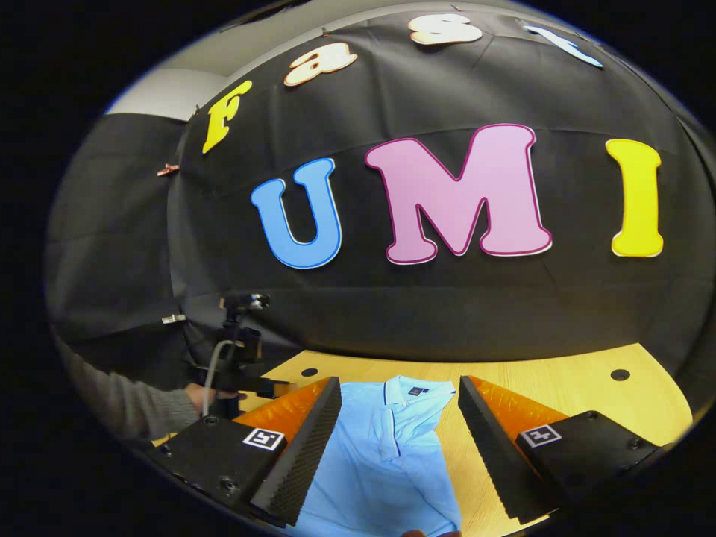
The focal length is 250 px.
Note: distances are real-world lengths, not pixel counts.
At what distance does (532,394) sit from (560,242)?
355 millimetres

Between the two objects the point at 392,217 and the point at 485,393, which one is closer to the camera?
the point at 485,393

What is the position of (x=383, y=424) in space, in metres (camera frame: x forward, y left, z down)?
(0.377, -0.036, 0.349)

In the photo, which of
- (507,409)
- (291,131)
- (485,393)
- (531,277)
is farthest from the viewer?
(291,131)

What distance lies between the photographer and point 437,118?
365 mm

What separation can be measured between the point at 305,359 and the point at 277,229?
1.517 feet

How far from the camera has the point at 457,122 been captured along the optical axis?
1.151 ft

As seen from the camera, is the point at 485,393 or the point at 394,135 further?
the point at 394,135

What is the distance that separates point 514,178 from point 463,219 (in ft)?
0.45

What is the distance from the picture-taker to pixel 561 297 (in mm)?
355

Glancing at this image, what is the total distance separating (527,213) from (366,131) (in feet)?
1.23

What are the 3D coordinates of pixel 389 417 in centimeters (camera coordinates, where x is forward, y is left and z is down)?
(39.9, -5.1, 34.5)

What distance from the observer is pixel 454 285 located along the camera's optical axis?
18.06 inches

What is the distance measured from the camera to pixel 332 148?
1.558ft

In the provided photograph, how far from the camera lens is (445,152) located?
0.38 meters

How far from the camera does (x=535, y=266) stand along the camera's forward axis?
368 millimetres

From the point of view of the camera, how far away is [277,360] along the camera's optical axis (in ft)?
2.52

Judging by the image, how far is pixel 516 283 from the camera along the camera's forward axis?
397 millimetres

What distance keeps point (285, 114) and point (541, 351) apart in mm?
957

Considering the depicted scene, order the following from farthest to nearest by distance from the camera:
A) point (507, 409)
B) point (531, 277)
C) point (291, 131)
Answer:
point (291, 131) → point (531, 277) → point (507, 409)

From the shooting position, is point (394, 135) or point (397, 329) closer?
point (394, 135)

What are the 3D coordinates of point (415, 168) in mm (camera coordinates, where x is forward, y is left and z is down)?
(414, -103, -219)

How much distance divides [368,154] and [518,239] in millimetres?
357
